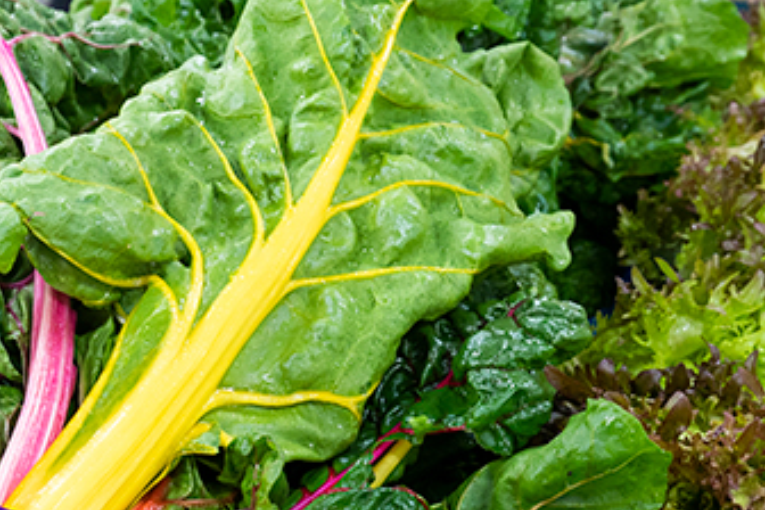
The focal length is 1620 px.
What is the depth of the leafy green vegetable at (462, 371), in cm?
78.1
